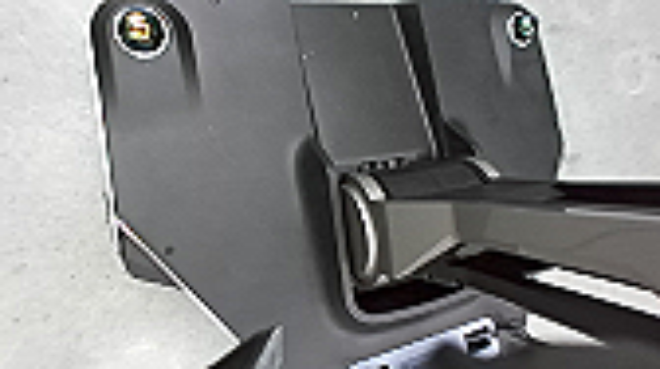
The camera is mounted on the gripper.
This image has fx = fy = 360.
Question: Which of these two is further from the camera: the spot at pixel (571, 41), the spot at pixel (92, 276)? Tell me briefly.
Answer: The spot at pixel (571, 41), by depth.

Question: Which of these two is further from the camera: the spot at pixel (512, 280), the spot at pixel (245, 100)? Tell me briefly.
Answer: The spot at pixel (245, 100), by depth.

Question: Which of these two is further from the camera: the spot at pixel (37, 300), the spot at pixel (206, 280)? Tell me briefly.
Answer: The spot at pixel (37, 300), by depth.

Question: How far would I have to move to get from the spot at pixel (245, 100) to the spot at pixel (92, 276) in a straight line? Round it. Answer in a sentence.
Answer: It comes to 47 cm.

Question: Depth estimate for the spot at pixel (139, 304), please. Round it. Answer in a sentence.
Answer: Its depth is about 65 cm.

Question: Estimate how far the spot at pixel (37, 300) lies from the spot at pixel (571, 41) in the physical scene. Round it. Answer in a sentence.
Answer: They're about 141 cm apart.

